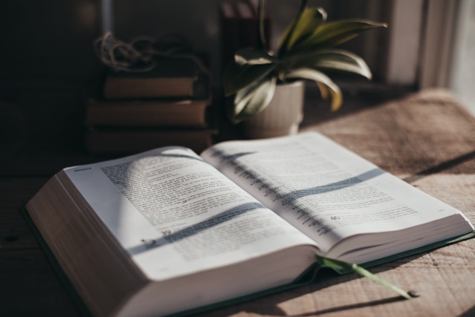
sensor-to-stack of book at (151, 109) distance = 1.21 meters
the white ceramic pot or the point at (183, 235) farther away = the white ceramic pot
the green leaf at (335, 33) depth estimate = 1.23 meters
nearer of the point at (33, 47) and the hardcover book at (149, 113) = the hardcover book at (149, 113)
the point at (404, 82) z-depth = 1.54 meters
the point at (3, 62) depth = 1.49 meters
